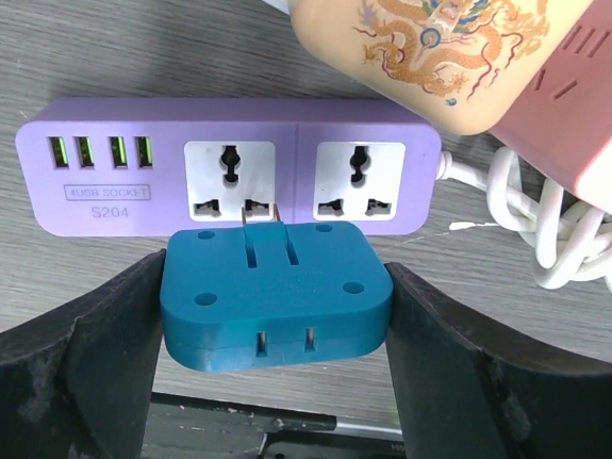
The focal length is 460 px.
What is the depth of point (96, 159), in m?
0.171
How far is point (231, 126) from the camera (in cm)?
16.7
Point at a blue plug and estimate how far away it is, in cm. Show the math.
Position in the image: (277, 288)
Endpoints: (161, 305), (391, 282)
Span in the image = √((391 − 161)² + (305 − 282)²) = 231 px
Real span ≈ 6.2 cm
Depth = focal length × real span ÷ span in the image = 460 × 6.2 ÷ 231 = 12.3 cm
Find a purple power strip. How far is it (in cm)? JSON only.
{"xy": [104, 200], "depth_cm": 17.9}
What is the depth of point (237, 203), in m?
0.183
